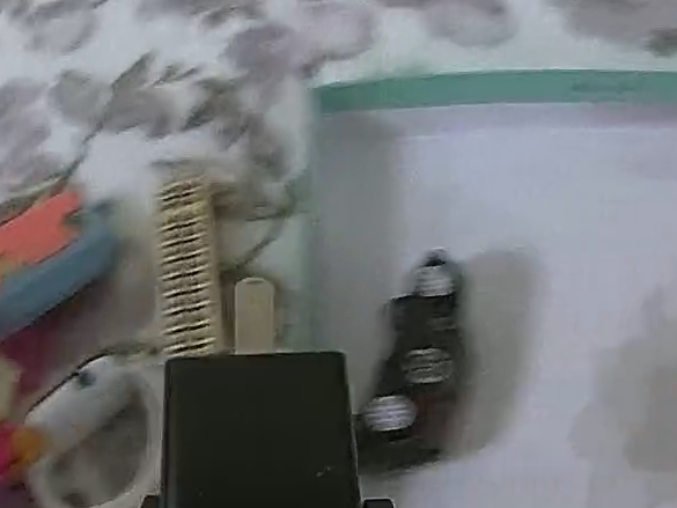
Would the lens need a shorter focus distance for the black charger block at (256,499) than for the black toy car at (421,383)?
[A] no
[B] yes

[B]

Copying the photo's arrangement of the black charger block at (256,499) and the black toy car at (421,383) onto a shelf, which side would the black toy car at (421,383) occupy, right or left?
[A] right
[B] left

[A]

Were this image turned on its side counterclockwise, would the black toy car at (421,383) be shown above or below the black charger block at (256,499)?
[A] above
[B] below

[A]

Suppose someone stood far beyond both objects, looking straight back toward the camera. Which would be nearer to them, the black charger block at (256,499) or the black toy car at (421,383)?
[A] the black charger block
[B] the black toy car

[B]

